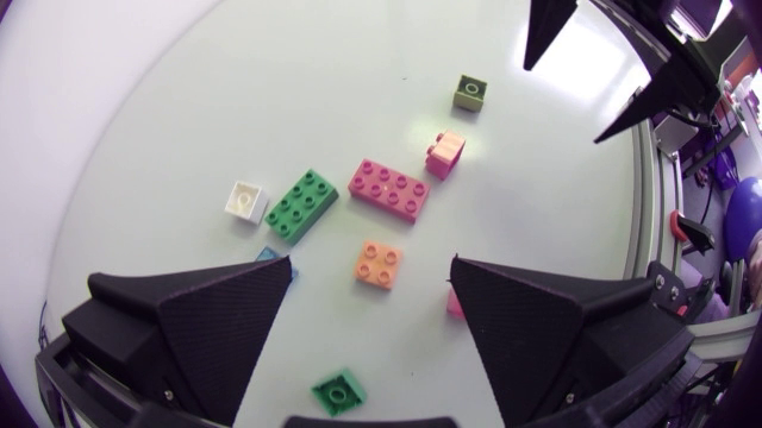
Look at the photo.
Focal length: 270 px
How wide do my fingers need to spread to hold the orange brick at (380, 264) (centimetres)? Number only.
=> 3.1
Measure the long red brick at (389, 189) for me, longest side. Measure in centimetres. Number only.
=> 6.4
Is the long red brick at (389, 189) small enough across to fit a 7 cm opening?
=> Yes
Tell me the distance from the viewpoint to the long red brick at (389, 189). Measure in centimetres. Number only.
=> 22.3
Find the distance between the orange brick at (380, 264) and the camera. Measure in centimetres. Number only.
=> 20.1
